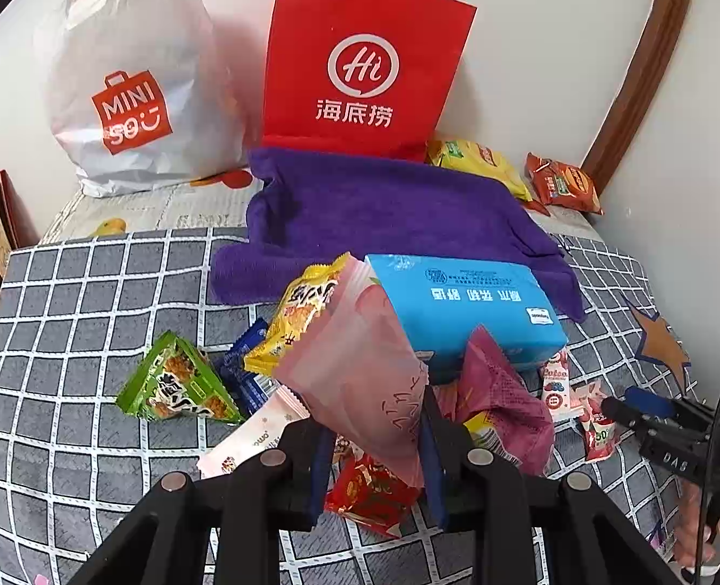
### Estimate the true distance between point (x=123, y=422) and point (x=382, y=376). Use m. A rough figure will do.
0.20 meters.

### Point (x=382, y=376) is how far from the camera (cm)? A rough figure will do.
10 centimeters.

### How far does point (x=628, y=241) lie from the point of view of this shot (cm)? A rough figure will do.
55 centimeters.

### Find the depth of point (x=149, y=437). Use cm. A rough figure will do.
17 centimeters.

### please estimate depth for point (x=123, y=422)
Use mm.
173 millimeters.

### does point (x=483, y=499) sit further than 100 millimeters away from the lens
No.

